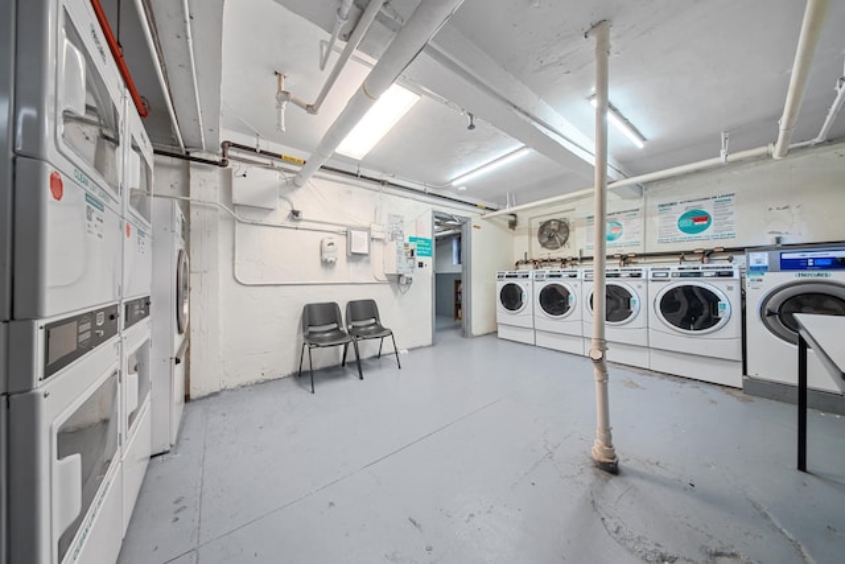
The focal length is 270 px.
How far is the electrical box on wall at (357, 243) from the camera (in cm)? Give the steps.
Edge pixels: (358, 228), (358, 256)
Actual span ≈ 32.7 cm
Span in pixels = 256 - 228 = 28 px
Depth = focal length · actual span / span in pixels = 270 · 32.7 / 28 = 315.3 cm
